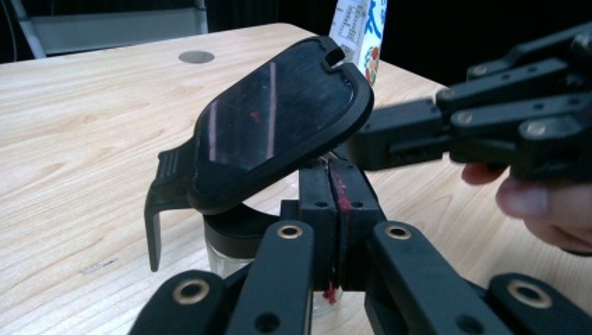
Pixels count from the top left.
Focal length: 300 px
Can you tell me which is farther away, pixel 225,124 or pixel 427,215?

pixel 427,215

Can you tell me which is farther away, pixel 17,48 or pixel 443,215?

pixel 17,48

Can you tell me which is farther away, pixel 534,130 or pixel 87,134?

pixel 87,134

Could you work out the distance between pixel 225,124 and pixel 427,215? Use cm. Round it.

18

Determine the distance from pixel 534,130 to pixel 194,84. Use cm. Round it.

35

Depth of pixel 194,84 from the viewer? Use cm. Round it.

37

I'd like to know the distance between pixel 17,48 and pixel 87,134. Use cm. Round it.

153

